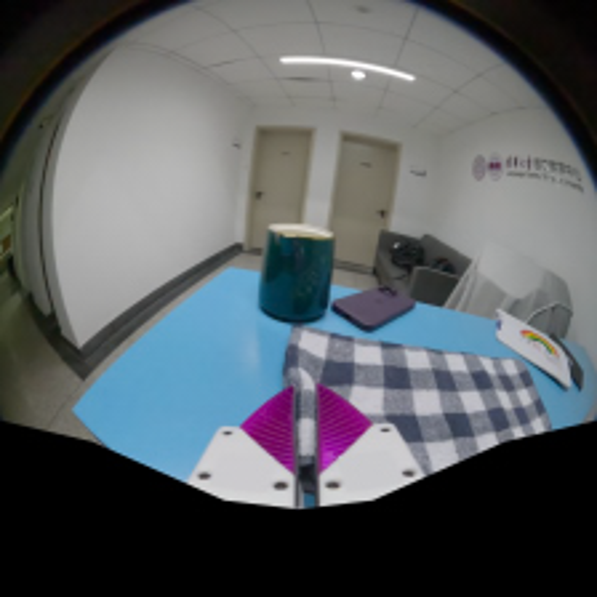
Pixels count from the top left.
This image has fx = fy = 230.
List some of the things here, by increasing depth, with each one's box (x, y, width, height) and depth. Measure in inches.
1. teal ceramic mug: [259, 224, 74, 98]; 11.0 in
2. purple smartphone: [333, 288, 83, 42]; 13.6 in
3. gray sofa: [373, 229, 99, 77]; 61.7 in
4. black bag: [429, 259, 27, 16]; 78.3 in
5. black bag: [392, 243, 32, 29]; 98.6 in
6. beige door: [330, 136, 67, 131]; 121.7 in
7. beige door: [248, 131, 64, 117]; 127.5 in

